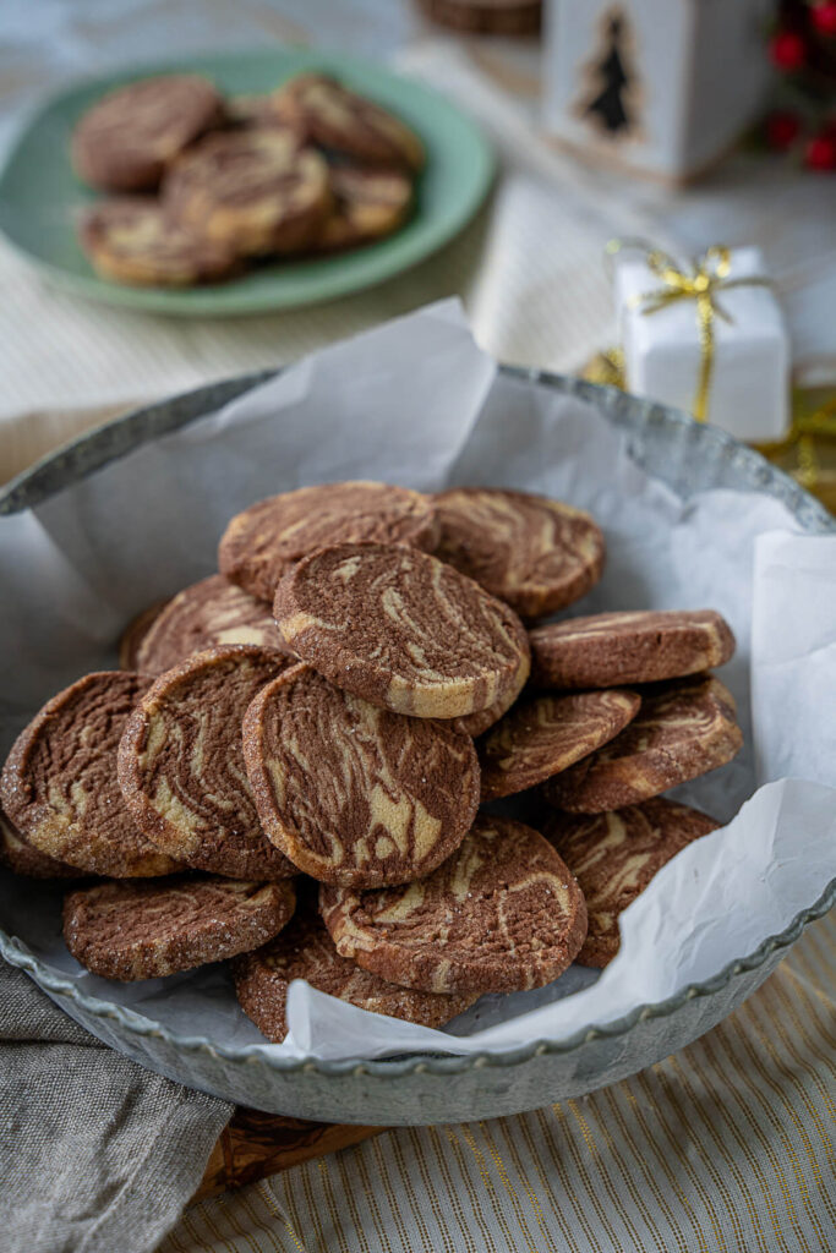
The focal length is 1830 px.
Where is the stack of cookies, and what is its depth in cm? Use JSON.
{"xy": [238, 176], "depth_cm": 62.6}
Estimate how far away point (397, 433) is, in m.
0.50
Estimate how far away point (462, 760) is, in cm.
41.1
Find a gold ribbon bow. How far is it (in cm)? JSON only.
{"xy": [690, 290], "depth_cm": 51.7}
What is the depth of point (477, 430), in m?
0.51
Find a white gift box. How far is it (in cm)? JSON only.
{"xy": [684, 349], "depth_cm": 51.6}
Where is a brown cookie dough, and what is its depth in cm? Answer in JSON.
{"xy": [468, 918], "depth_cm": 40.0}
